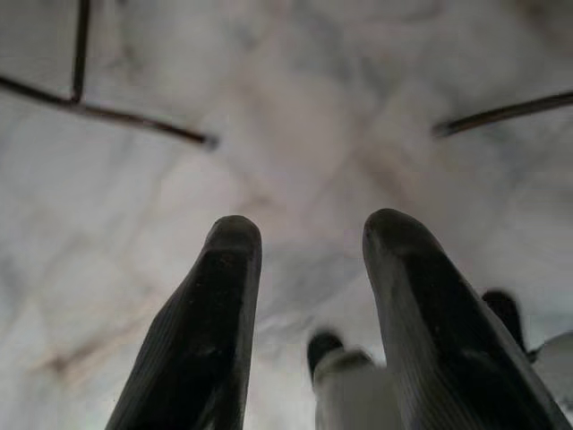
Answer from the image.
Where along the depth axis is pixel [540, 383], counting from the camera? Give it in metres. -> Pixel [540, 383] has a depth from the camera of 0.059 m.
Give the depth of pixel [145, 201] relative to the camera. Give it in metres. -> Pixel [145, 201] sits 0.708 m from the camera.
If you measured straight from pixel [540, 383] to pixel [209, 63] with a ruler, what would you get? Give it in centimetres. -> Pixel [540, 383] and pixel [209, 63] are 83.6 cm apart.
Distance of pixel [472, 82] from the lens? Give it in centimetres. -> Measured from the camera, pixel [472, 82] is 80.2 cm away.
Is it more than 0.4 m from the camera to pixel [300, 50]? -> Yes
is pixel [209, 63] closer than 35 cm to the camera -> No
